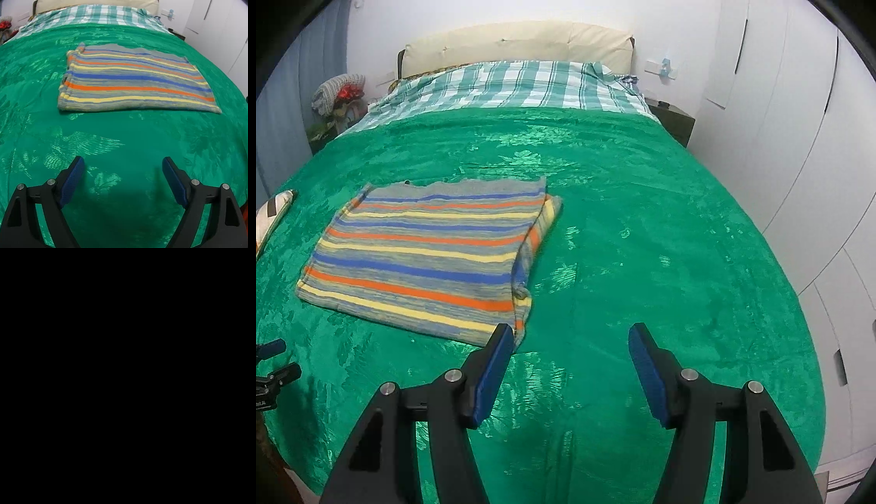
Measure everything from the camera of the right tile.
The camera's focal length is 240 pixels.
**Question:** Please tell me the depth of the point at (x=579, y=417) as seen from the camera. Round it. Say it as you would aloud.
**Answer:** eighteen centimetres

**Question:** Find the depth of the checked bedspread near (x=520, y=85). Round it. Say it as you would aloud.
**Answer:** one hundred centimetres

**Question:** Which lies at a shorter distance from the camera: the point at (x=519, y=212) or the point at (x=469, y=106)?
**Answer:** the point at (x=519, y=212)

**Question:** If I'm looking through this camera, how far away is the point at (x=609, y=199)? Round it. Say it as you would aloud.
**Answer:** thirty-eight centimetres

**Question:** Tell me the distance from the viewpoint to the point at (x=726, y=374). Round it. Say it as you would aloud.
**Answer:** twenty centimetres

**Question:** For this image, determine the depth of the point at (x=492, y=120). Round it. Say it as you would aloud.
**Answer:** sixty-four centimetres

